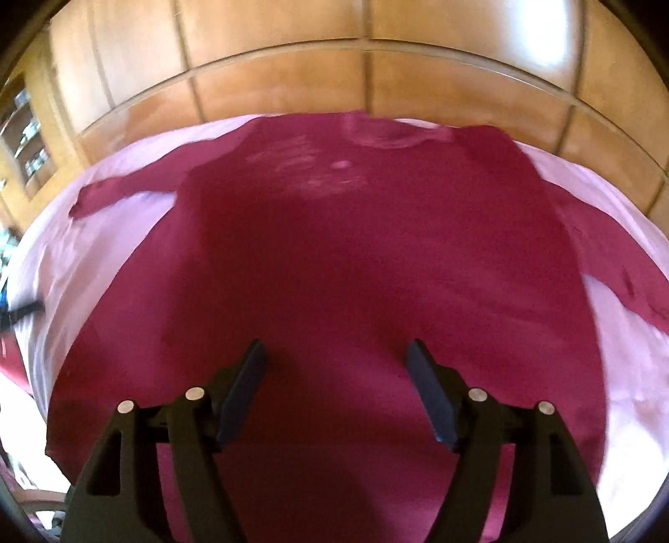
If you measured straight from point (398, 75) to point (304, 262) with a ruler, what would you get?
Answer:
~15.7 in
If you measured straight from point (413, 480) to point (227, 343) with a ruler, what would you get?
Answer:
~4.8 in
If you measured straight from point (271, 311) to point (224, 360) with a ruler, what would you get?
Answer:
~1.6 in
Point (304, 262) is how far from the camera?
Answer:
~6.6 in
I'm trying to tell which is farther from the camera, point (280, 448) or point (271, 311).
Answer:
point (271, 311)
In this picture, how far from the camera is point (224, 360)?
Answer:
~5.2 in
For this image, is point (227, 343) less than 10 in away from the camera?
Answer:
yes
I'm trying to tell which is farther from the camera, point (413, 480) or point (398, 75).
Answer:
point (398, 75)
